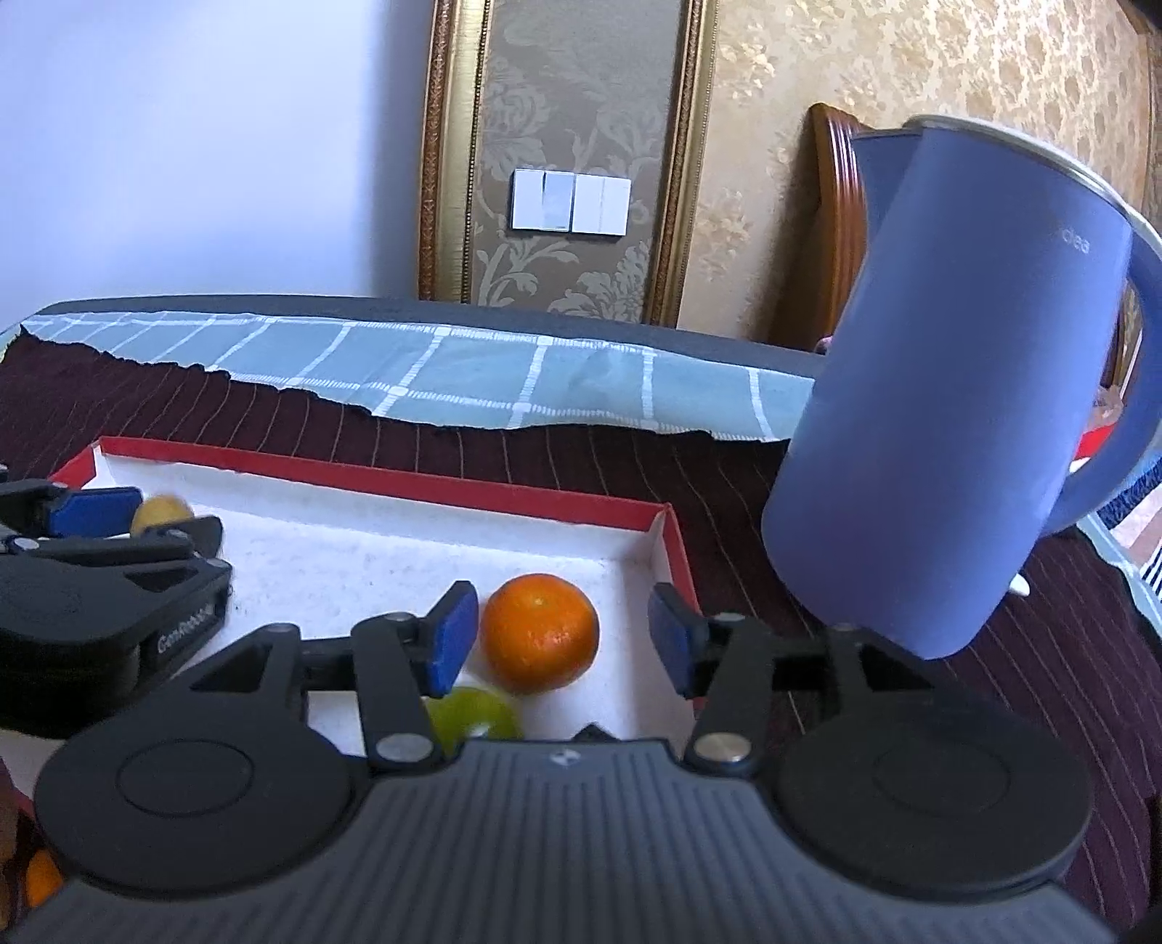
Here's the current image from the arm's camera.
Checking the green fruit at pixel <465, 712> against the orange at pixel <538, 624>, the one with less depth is the green fruit.
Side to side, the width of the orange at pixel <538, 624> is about 0.041 meters.
